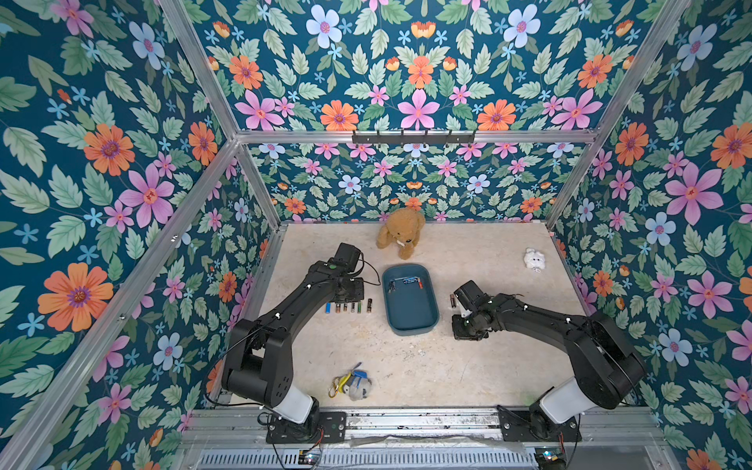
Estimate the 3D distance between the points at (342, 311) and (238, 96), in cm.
73.9
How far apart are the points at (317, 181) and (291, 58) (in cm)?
41.9
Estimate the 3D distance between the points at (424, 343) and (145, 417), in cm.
70.4
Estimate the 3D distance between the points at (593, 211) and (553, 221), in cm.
22.6
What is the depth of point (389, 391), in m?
0.812
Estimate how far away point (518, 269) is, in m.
1.085
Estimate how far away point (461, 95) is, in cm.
86.6
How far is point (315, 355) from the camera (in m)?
0.883
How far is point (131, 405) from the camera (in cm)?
61.2
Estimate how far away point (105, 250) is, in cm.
55.9
